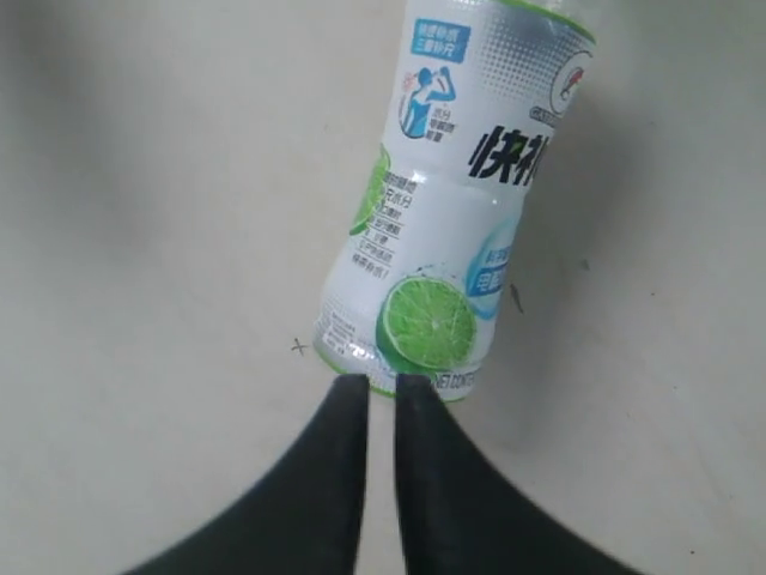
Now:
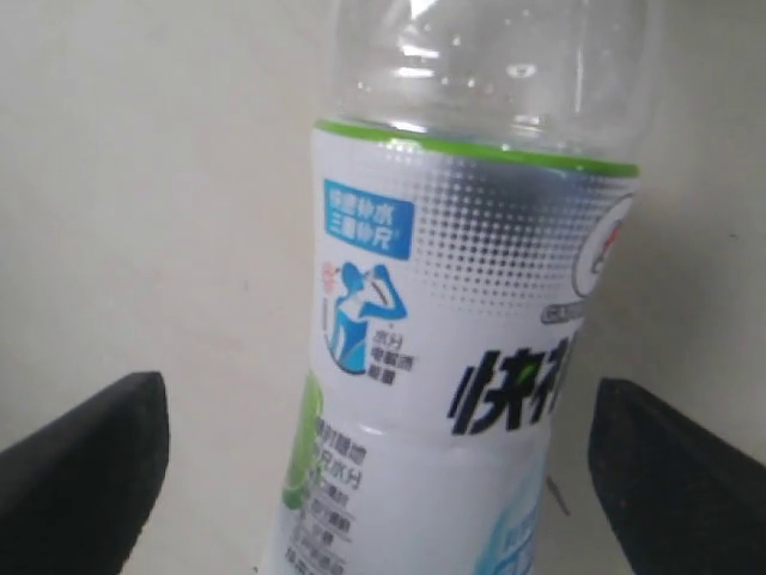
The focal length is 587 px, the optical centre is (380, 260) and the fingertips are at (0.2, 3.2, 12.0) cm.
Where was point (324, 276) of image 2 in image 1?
[405, 81]
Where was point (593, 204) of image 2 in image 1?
[567, 46]
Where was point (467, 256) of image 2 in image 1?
[495, 63]
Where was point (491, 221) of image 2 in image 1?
[511, 42]
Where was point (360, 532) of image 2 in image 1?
[406, 232]
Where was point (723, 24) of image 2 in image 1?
out of view
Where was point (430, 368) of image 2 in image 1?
[463, 131]
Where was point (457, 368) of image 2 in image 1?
[478, 133]
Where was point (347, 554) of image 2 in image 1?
[395, 247]
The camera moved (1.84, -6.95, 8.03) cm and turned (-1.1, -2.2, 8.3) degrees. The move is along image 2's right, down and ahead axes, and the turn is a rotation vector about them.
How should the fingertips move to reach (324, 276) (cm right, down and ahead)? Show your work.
Same point in image 1: (405, 81)
Lens distortion: small
With the camera's turn undone = (405, 81) rotated by (1.1, 2.2, -8.3) degrees = (401, 65)
Disparity in y = 65 - 276 = -211 px
Pixels from centre = 65 - 260 = -195 px
Depth = (focal length * move down - pixels from centre * move ahead) / disparity = (587 * (-6.95) - (-195) * 8.03) / (-211) = (-4079.65 - (-1565.85)) / (-211) = -2513.8 / (-211) = 11.9 cm
Right of the camera = (x - centre x) * depth / focal length = (324 - 380) * 11.9 / 587 = -1.1 cm
Down from the camera = (y - centre y) * depth / focal length = (276 - 260) * 11.9 / 587 = 0.3 cm
Offset = (right, down, depth) - fingertips = (-1.1, 0.3, 11.9) - (0.2, 3.2, 12.0) = (-1.3, -2.9, -0.1) cm
Is that point where the fingertips would close? no
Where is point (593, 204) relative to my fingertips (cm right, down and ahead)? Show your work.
Same point in image 1: (567, 46)
Lens distortion: small
With the camera's turn undone = (567, 46) rotated by (1.1, 2.2, -8.3) degrees = (559, 4)
Disparity in y = 4 - 204 = -200 px
Pixels from centre = 4 - 260 = -256 px
Depth = (focal length * move down - pixels from centre * move ahead) / disparity = (587 * (-6.95) - (-256) * 8.03) / (-200) = (-4079.65 - (-2055.68)) / (-200) = -2023.97 / (-200) = 10.1 cm
Right of the camera = (x - centre x) * depth / focal length = (593 - 380) * 10.1 / 587 = 3.7 cm
Down from the camera = (y - centre y) * depth / focal length = (204 - 260) * 10.1 / 587 = -1.0 cm
Offset = (right, down, depth) - fingertips = (3.7, -1.0, 10.1) - (0.2, 3.2, 12.0) = (3.5, -4.2, -1.9) cm
Is that point where the fingertips would close? no
